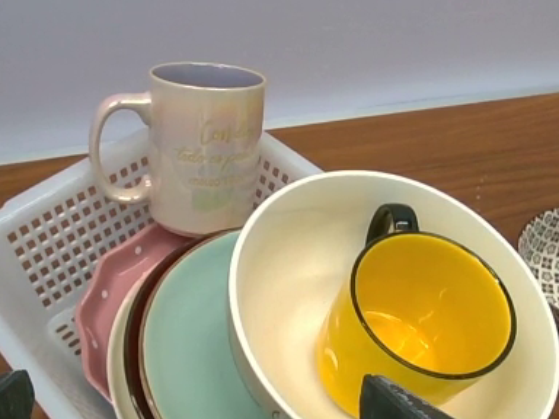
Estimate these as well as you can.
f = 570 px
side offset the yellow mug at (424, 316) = right by 13.3 cm
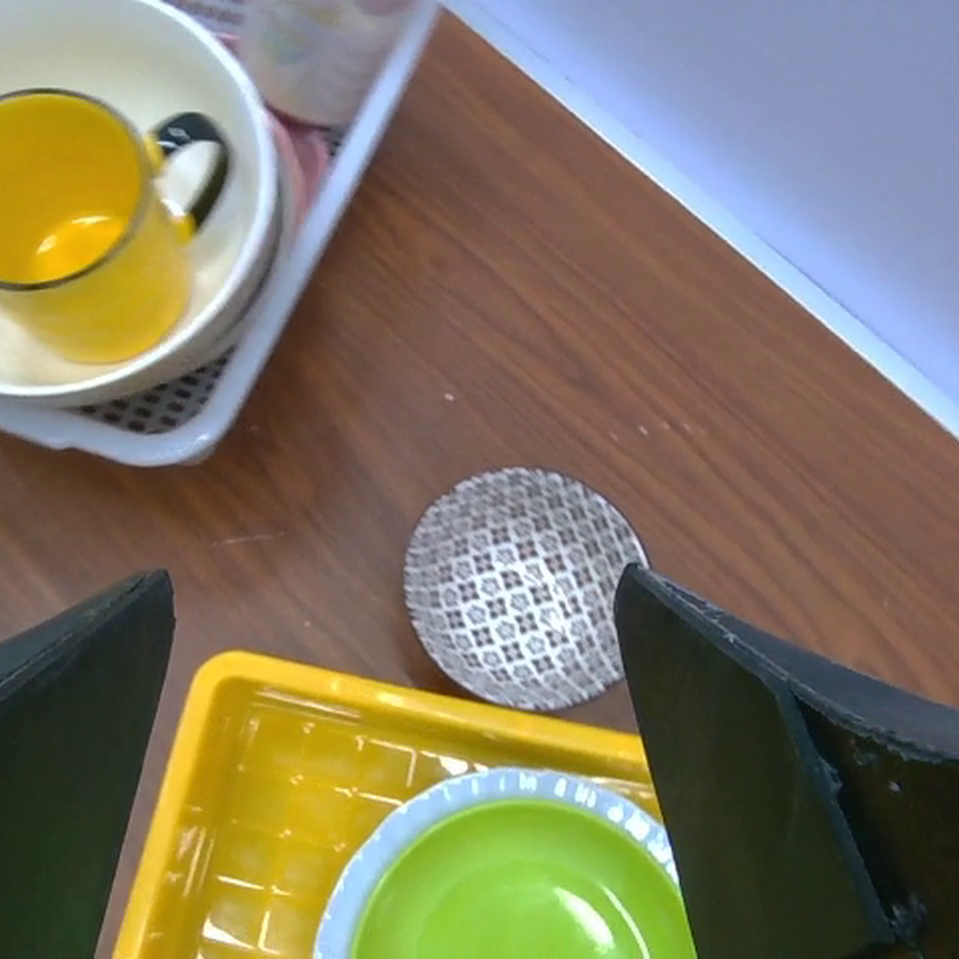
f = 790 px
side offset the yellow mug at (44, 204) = left by 16.1 cm
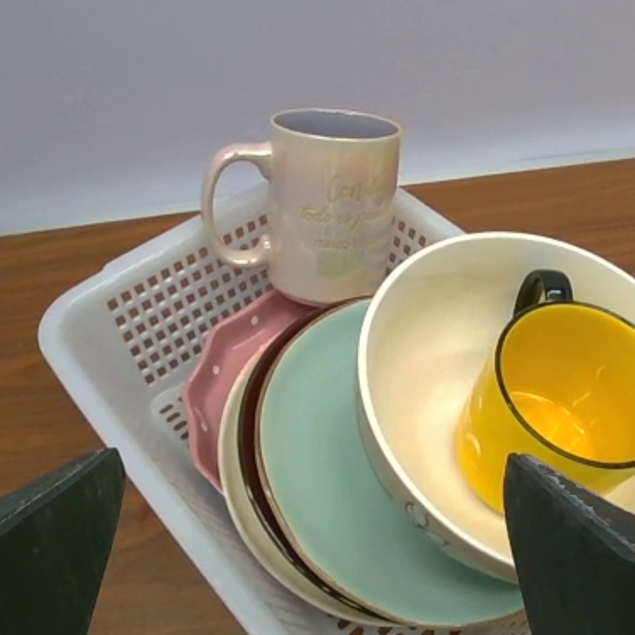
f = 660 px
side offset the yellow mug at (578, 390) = right by 13.4 cm
